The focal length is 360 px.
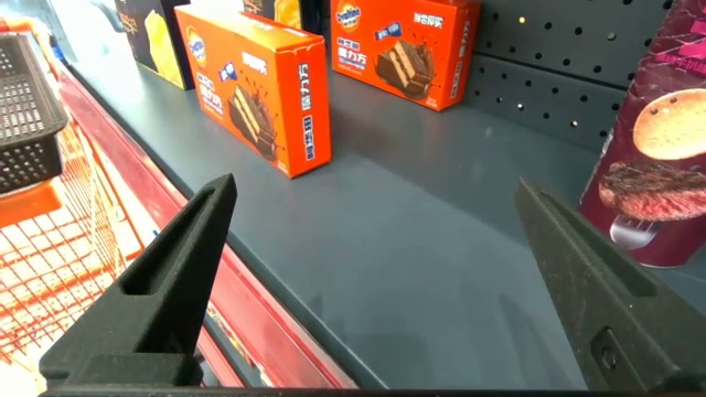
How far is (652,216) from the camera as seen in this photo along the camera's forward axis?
0.203m

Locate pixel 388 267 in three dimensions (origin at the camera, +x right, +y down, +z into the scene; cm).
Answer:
(2.2, 4.1, 21.8)

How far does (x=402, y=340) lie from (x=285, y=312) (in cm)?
6.3

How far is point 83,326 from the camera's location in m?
0.067

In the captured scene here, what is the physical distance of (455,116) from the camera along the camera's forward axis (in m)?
0.366

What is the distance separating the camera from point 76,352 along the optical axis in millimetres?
62

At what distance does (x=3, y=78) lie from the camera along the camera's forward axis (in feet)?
2.240

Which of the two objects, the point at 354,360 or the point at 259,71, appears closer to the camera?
the point at 354,360

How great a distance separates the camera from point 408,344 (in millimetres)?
184

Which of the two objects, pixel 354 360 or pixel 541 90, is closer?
pixel 354 360

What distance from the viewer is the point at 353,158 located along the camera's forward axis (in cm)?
30.4

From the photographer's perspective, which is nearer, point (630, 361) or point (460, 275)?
point (630, 361)

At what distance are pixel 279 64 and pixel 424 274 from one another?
15.6 centimetres

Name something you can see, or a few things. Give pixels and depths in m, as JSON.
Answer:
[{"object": "grey shelf board", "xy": [418, 244], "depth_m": 0.230}]

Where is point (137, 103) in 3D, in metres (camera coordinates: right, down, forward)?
(-0.232, -0.104, 0.383)

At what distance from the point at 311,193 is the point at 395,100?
0.182 m

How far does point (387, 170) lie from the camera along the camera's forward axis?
29.0cm

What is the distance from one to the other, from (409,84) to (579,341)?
0.332 m
